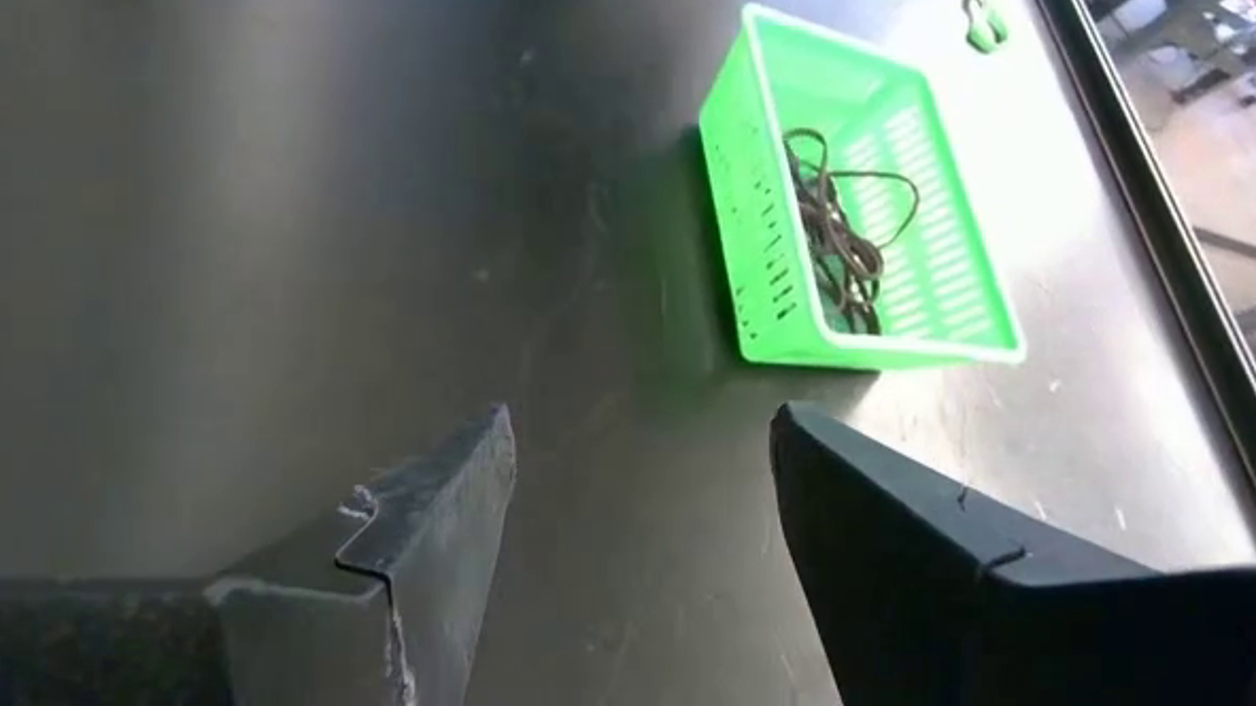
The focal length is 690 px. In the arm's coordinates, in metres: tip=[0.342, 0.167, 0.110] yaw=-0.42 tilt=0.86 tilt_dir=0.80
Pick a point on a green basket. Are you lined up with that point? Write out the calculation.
Green basket: pixel (806, 77)
Going straight down, the gripper lands at: (474, 538)
Error right in the image ≈ 0.132 m
Error up in the image ≈ 0.210 m
Image right, in the arm's axes = (cos(yaw), sin(yaw)) = (cos(-0.42), sin(-0.42)) = (0.913, -0.408)
Image up, in the arm's axes = (-sin(yaw), cos(yaw)) = (0.408, 0.913)
Move = error right × image right + error up × image up = 0.132 × (0.913, -0.408) + 0.210 × (0.408, 0.913) = (0.206, 0.138) m
Goal = tip + move = (0.342, 0.167) + (0.206, 0.138) = (0.548, 0.305) m
Length of the move = √(0.206² + 0.138²) = 0.248 m
Lined up (within 0.02 m)? 0.248 ≥ 0.02, so no
